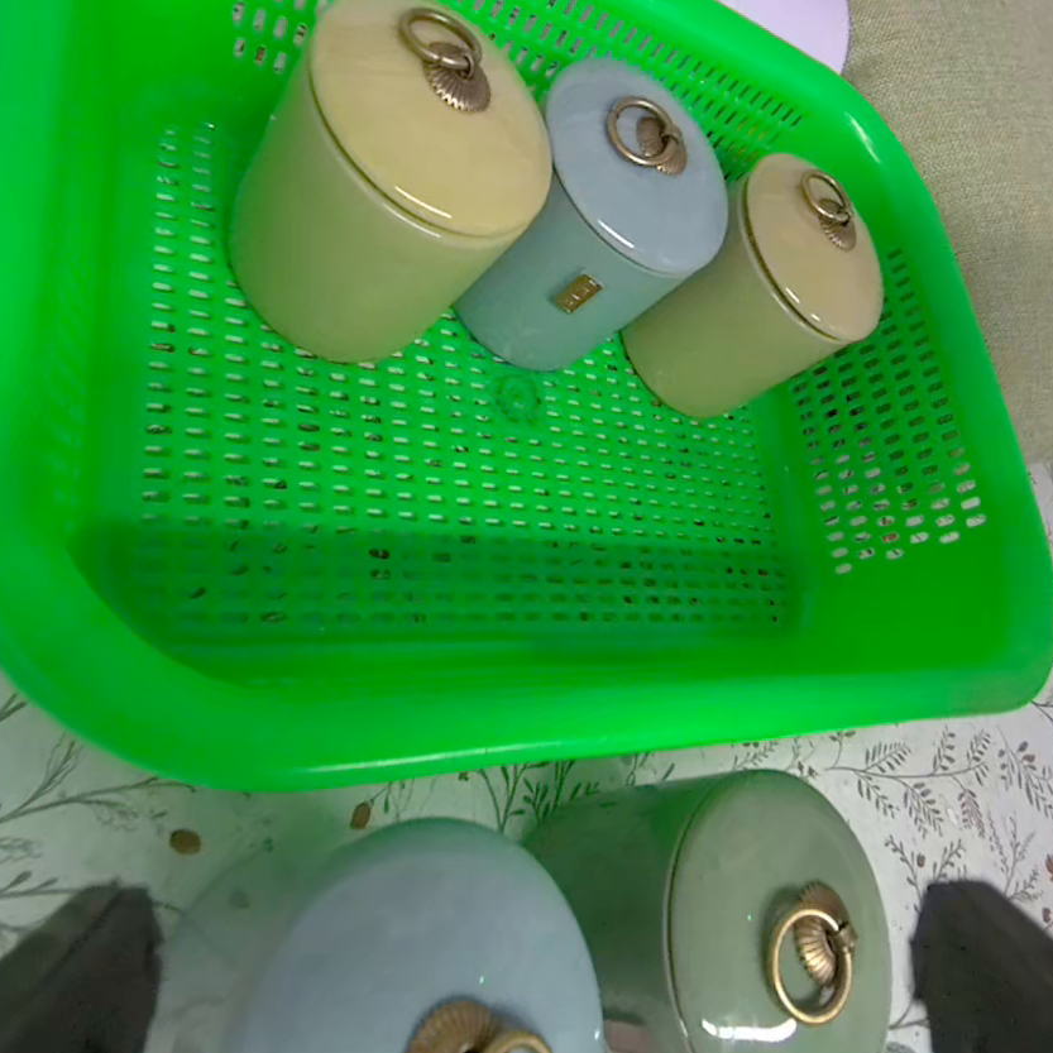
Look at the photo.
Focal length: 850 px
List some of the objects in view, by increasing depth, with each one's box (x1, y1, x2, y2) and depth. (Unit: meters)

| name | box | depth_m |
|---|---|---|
| blue ceramic jar | [458, 58, 728, 370] | 0.279 |
| yellow ceramic jar | [623, 154, 882, 417] | 0.322 |

